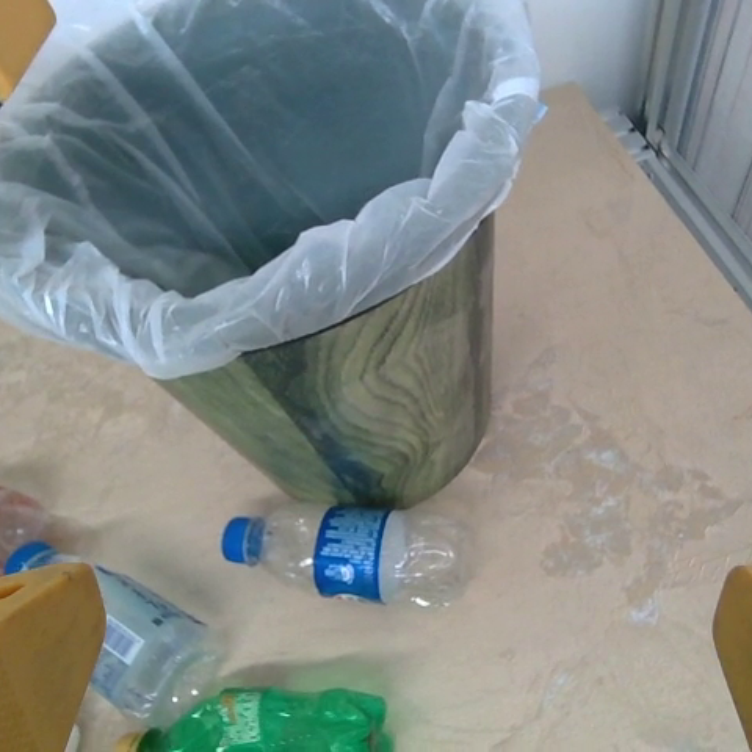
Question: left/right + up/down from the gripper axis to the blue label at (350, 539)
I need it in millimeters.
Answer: The gripper should go 35 mm left and 181 mm down.

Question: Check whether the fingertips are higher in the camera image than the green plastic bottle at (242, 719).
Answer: Yes.

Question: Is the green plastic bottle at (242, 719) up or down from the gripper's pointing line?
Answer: Go down.

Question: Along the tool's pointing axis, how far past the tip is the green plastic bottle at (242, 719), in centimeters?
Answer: About 15.2 cm along the axis.

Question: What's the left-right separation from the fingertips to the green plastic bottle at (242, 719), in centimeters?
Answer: Just about 9.4 cm left.

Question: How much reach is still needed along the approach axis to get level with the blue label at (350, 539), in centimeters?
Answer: About 21.3 cm along the axis.

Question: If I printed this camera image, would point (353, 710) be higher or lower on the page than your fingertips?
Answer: Point (353, 710) is lower in the camera image.

